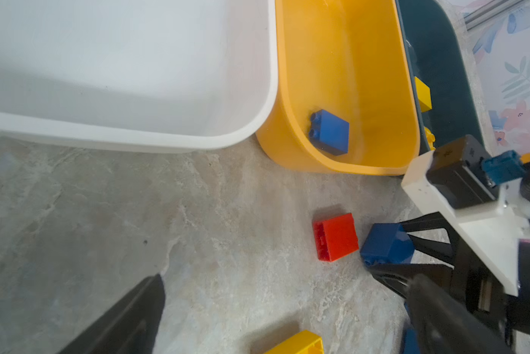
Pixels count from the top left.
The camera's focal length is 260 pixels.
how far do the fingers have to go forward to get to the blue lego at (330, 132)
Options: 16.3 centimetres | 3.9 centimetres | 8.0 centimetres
16.3 centimetres
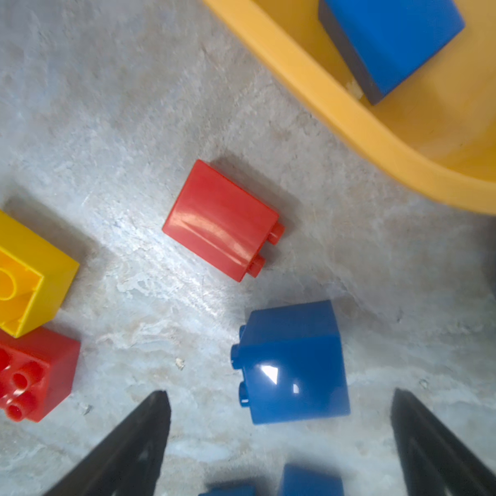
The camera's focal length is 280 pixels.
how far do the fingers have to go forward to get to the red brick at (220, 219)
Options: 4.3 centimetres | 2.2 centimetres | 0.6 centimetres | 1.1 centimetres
4.3 centimetres
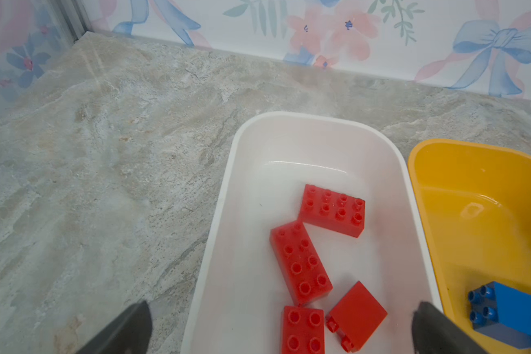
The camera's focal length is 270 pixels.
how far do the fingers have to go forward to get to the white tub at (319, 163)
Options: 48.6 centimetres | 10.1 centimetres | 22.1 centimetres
22.1 centimetres
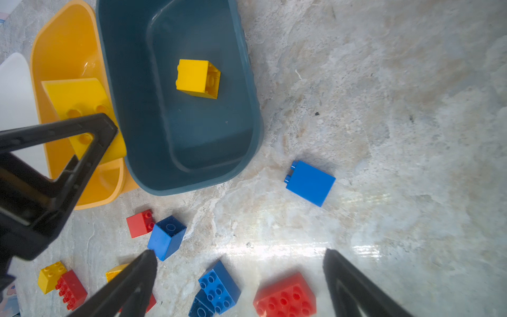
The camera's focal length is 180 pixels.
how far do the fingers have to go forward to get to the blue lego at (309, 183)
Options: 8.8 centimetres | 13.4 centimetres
8.8 centimetres
